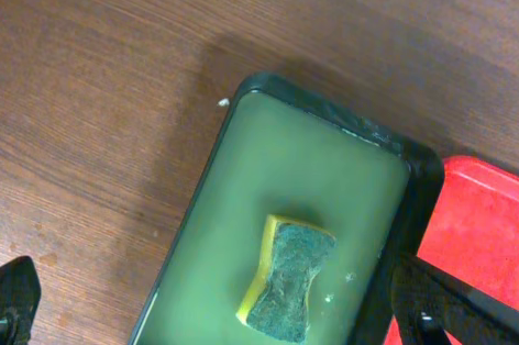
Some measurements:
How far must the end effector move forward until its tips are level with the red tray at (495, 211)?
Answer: About 20.7 cm
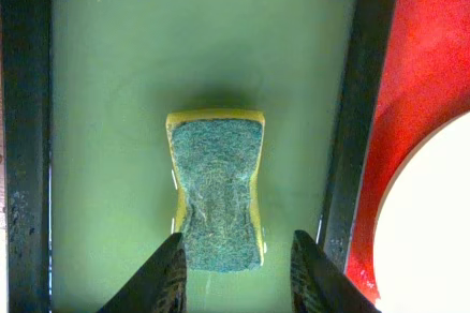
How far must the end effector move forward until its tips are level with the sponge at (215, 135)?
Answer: About 10.0 cm
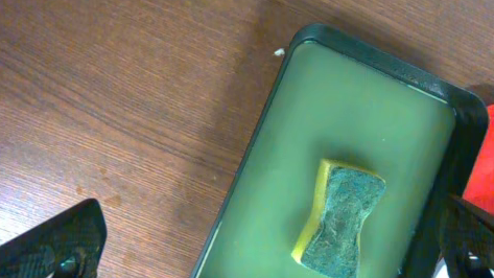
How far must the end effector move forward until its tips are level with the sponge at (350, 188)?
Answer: About 15.6 cm
